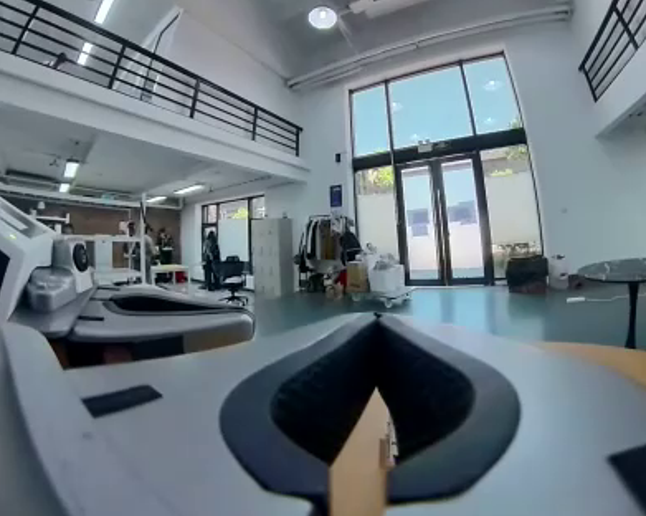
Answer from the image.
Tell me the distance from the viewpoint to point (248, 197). about 679.4 cm
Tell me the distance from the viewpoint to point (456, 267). about 407.5 cm
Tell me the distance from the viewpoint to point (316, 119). about 512.4 cm
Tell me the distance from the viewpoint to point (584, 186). about 242.8 cm
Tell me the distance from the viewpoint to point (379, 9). about 287.5 cm
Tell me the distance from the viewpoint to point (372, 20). about 356.7 cm
